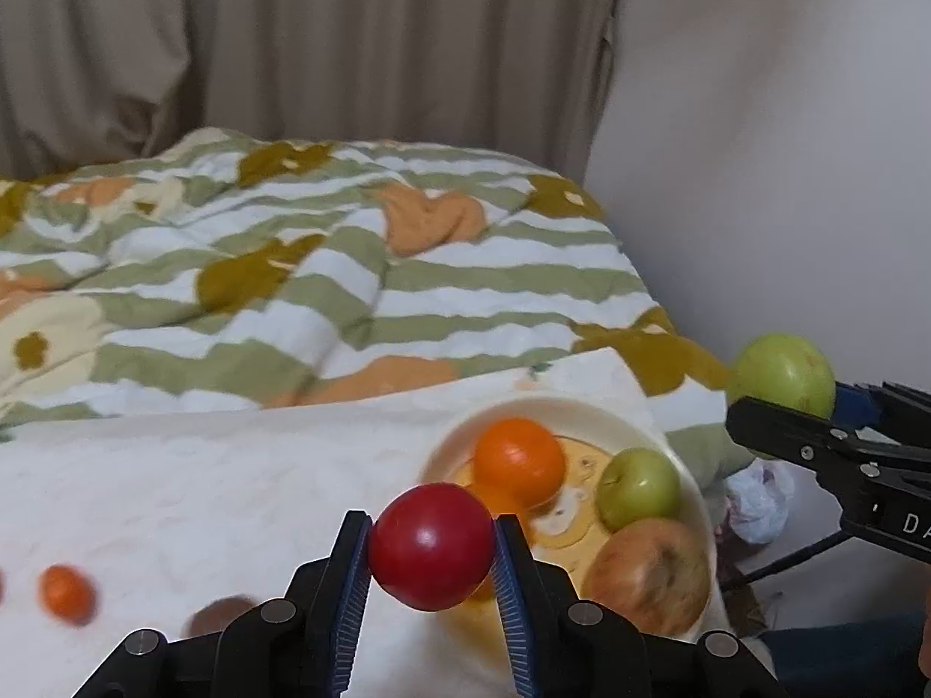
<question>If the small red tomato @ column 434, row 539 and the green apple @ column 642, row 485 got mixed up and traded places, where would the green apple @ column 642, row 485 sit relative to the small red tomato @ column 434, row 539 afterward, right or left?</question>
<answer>left</answer>
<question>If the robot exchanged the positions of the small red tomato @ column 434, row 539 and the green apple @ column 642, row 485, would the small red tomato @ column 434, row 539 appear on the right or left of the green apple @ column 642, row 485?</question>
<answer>right</answer>
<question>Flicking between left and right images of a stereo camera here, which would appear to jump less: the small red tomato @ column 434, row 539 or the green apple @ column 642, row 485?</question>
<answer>the green apple</answer>
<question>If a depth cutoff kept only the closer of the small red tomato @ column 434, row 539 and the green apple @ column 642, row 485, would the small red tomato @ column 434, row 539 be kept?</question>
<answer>yes</answer>
